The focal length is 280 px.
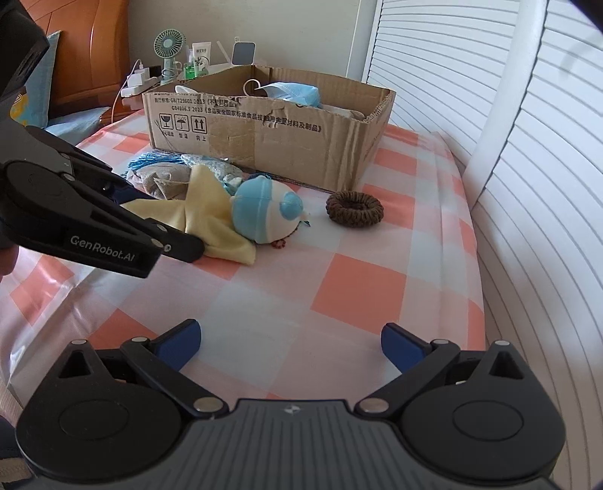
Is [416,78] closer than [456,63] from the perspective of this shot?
No

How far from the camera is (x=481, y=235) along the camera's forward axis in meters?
0.32

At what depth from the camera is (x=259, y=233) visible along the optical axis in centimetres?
18.9

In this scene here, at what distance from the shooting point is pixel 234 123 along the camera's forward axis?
0.24 metres

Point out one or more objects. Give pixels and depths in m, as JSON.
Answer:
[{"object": "cream wall", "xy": [263, 29], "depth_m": 0.754}, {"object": "orange-brown wooden headboard", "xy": [90, 63], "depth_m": 0.576}, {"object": "pink-and-white checked tablecloth", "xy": [358, 286], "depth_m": 0.185}]

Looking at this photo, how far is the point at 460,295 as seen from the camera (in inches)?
7.31

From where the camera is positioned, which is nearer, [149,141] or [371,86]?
[149,141]

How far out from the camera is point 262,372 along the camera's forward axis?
5.49 inches

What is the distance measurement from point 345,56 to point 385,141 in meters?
0.75

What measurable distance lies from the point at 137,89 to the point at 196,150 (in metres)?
0.70

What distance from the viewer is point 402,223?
0.24 metres

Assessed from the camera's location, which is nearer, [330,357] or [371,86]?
[330,357]

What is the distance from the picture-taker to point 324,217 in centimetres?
23.5

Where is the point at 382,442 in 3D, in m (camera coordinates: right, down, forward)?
(0.018, 0.036, 0.044)

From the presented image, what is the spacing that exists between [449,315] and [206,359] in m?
0.16

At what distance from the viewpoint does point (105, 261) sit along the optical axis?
0.10m

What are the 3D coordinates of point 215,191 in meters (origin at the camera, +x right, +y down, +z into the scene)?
(-0.054, -0.047, 0.189)

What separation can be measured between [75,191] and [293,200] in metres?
0.13
